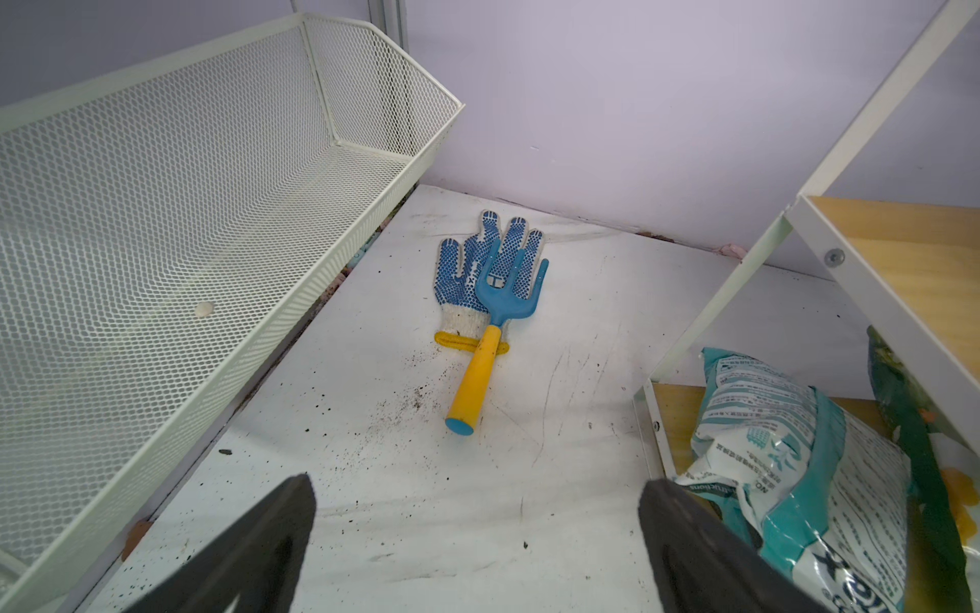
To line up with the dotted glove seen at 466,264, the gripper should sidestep left.
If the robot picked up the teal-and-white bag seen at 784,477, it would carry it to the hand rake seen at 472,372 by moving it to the left in the frame.
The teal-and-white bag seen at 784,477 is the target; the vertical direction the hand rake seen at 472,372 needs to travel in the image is down.
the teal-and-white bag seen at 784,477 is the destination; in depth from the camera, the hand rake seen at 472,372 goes closer
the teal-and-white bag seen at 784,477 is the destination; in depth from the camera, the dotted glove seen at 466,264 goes closer
